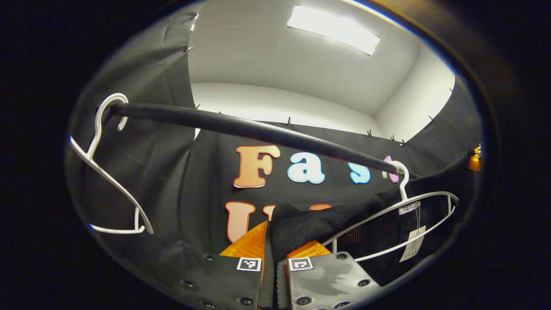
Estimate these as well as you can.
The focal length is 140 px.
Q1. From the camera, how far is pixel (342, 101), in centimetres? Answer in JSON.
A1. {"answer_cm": 183.8}

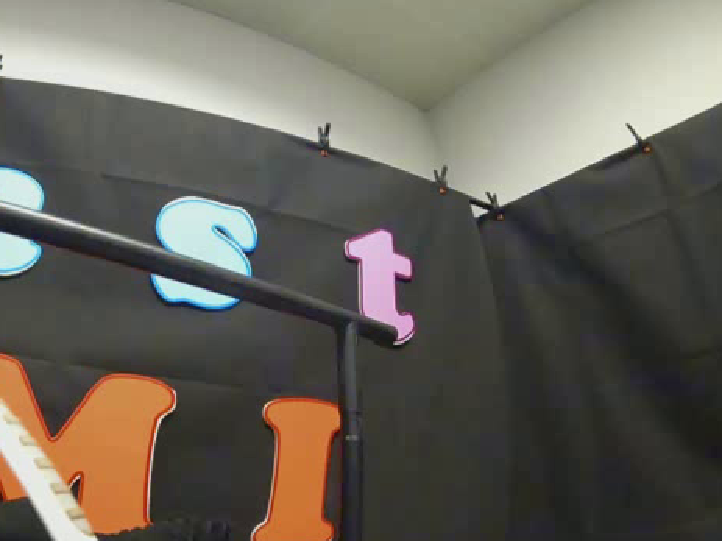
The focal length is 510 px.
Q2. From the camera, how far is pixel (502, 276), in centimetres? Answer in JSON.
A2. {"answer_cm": 133.9}

